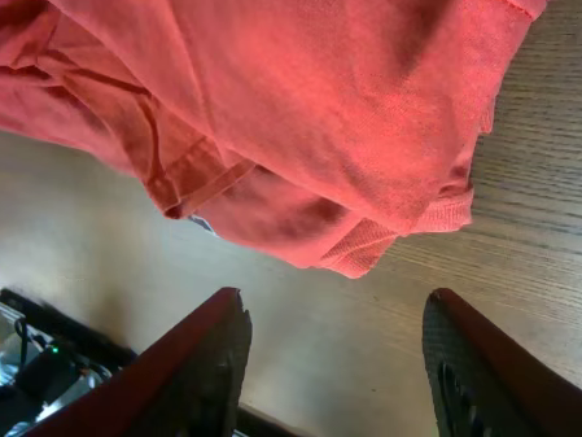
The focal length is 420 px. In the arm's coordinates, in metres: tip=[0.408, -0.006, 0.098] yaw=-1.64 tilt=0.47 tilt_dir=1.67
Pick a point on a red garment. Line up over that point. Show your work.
Red garment: pixel (281, 91)
Where the gripper would land: (424, 215)
Gap right in the picture ≈ -0.047 m
Gap up in the picture ≈ 0.042 m
Picture right, in the arm's axes = (cos(yaw), sin(yaw)) = (cos(-1.64), sin(-1.64)) = (-0.069, -0.998)
Picture up, in the arm's axes = (-sin(yaw), cos(yaw)) = (0.998, -0.069)
Move = gap right × picture right + gap up × picture up = -0.047 × (-0.069, -0.998) + 0.042 × (0.998, -0.069) = (0.045, 0.044) m
Target = tip + move = (0.408, -0.006) + (0.045, 0.044) = (0.453, 0.038) m
Distance to move = √(0.045² + 0.044²) = 0.063 m
Lined up before moving (within 0.02 m)? 0.063 ≥ 0.02, so no
